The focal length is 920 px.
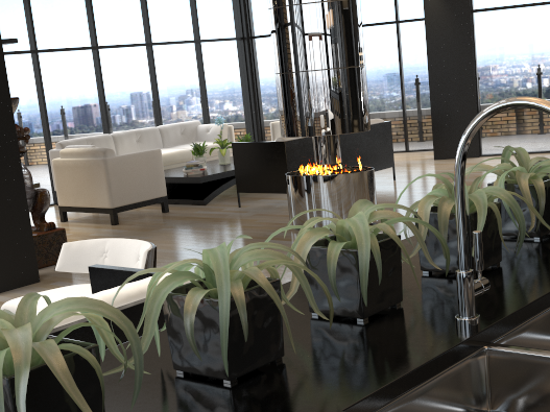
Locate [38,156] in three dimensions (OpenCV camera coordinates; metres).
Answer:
(-3.13, -0.64, 12.41)

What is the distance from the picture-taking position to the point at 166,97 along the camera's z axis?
1405cm

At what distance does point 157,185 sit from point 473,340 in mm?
9225

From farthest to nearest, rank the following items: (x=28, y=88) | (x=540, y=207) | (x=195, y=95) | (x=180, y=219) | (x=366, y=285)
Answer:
(x=195, y=95)
(x=28, y=88)
(x=180, y=219)
(x=540, y=207)
(x=366, y=285)

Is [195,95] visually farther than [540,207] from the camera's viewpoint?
Yes

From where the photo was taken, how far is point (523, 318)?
1785 millimetres

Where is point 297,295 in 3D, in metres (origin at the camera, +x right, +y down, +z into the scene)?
(0.05, 0.20, 2.06)

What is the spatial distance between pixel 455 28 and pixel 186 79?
419 centimetres

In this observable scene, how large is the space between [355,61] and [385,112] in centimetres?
644

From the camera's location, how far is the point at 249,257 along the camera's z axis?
162 centimetres

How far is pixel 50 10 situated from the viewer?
12528 mm

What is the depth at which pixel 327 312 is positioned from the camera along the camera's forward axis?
1854mm

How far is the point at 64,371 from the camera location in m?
1.21

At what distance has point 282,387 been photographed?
4.86ft

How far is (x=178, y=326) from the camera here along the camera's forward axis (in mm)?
1575

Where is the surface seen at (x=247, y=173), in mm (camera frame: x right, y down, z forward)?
(-303, -362, 10458)

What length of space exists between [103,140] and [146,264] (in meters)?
8.07

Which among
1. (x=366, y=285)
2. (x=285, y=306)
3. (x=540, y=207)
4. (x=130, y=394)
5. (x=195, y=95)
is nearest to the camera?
(x=130, y=394)

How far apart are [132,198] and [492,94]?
5507 mm

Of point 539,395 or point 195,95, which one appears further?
point 195,95

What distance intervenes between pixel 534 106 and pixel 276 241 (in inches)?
271

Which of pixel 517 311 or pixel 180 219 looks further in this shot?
pixel 180 219

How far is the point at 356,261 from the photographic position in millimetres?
1774
